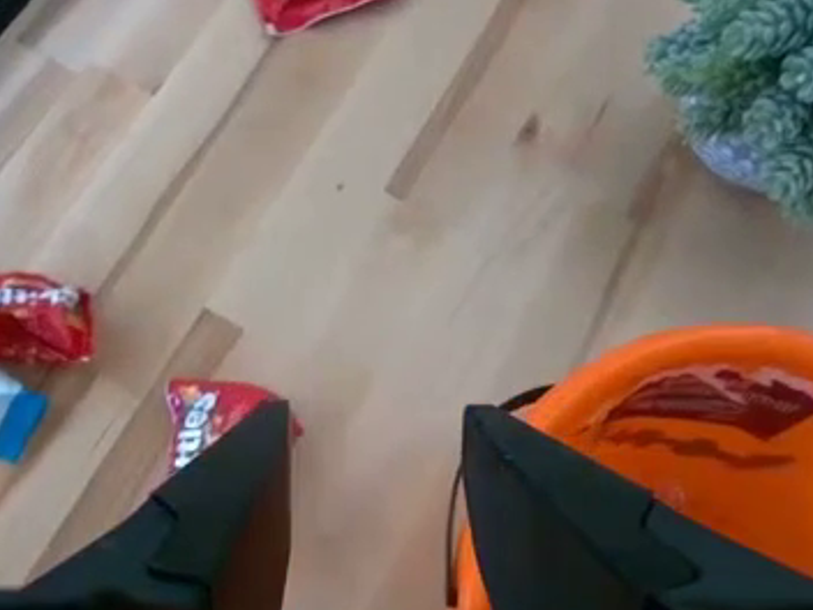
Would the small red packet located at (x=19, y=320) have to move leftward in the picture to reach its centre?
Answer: no
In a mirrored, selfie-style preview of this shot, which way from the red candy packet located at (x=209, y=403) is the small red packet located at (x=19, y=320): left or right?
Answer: right
